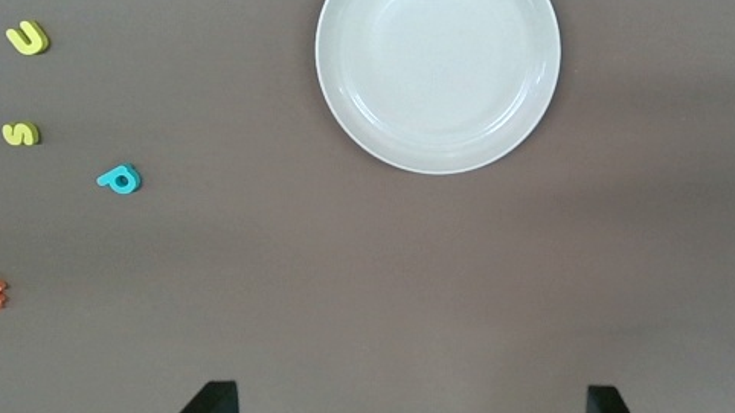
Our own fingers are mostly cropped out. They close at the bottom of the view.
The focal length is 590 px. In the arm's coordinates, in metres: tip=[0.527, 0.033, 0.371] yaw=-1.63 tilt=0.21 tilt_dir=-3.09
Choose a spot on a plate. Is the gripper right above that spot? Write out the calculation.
Plate: pixel (438, 48)
Going straight down, the gripper lands at: (429, 117)
Gap right in the picture: about 0.008 m
Gap up in the picture: about 0.060 m
Picture right, in the arm's axes = (cos(yaw), sin(yaw)) = (cos(-1.63), sin(-1.63)) = (-0.059, -0.998)
Picture up, in the arm's axes = (-sin(yaw), cos(yaw)) = (0.998, -0.059)
Move = gap right * picture right + gap up * picture up = 0.008 * (-0.059, -0.998) + 0.060 * (0.998, -0.059) = (0.059, -0.012) m
Goal = tip + move = (0.527, 0.033) + (0.059, -0.012) = (0.586, 0.021) m
Distance to move = sqrt(0.059^2 + (-0.012)^2) = 0.060 m
Lined up (within 0.02 m)? 0.060 >= 0.02, so no
